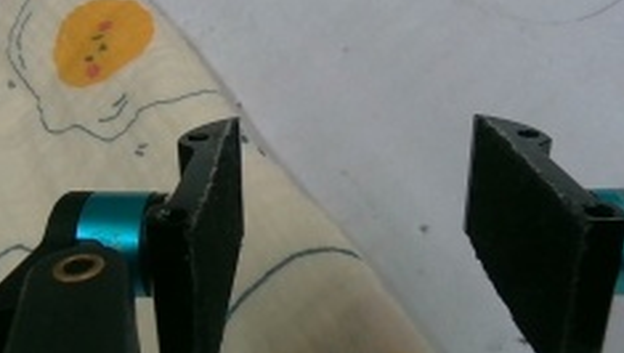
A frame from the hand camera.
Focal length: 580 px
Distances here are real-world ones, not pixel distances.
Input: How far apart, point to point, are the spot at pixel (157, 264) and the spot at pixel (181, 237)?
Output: Best guess: 0.5 cm.
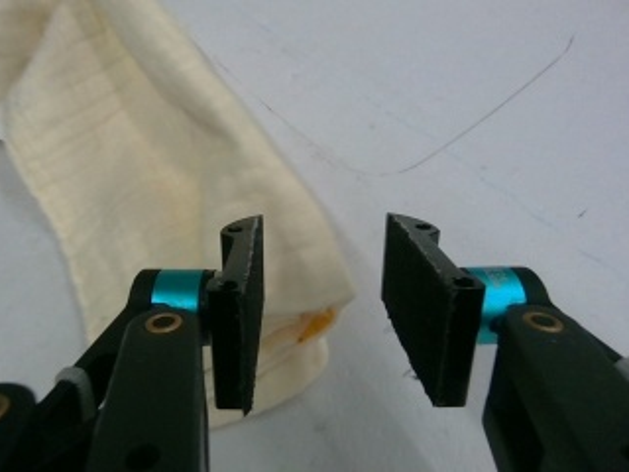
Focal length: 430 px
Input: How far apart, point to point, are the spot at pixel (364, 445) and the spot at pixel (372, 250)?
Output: Best guess: 6.6 cm.
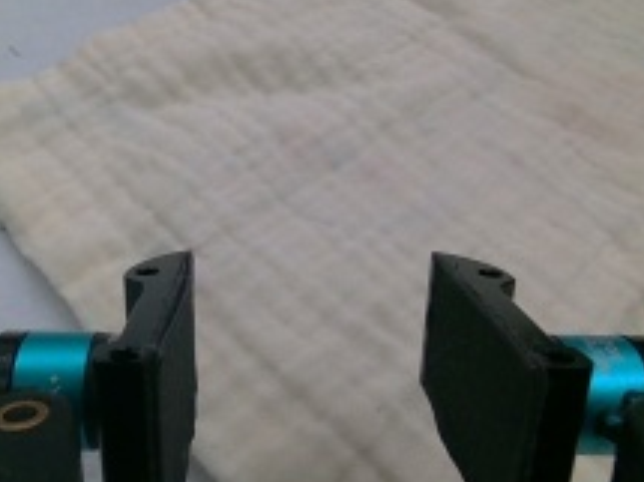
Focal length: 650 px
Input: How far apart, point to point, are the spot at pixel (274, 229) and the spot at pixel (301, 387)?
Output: Best guess: 4.2 cm.
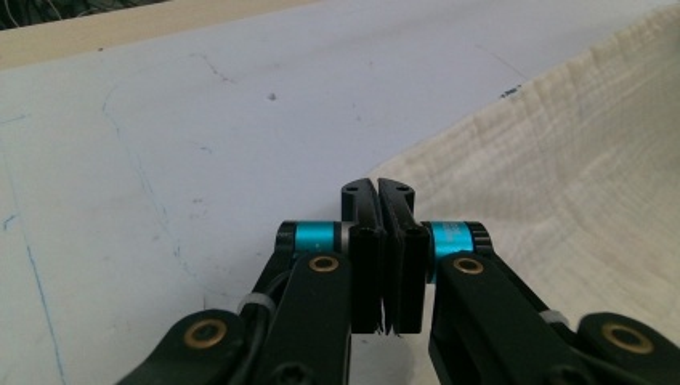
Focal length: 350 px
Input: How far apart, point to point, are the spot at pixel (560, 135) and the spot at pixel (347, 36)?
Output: Best guess: 17.5 cm.
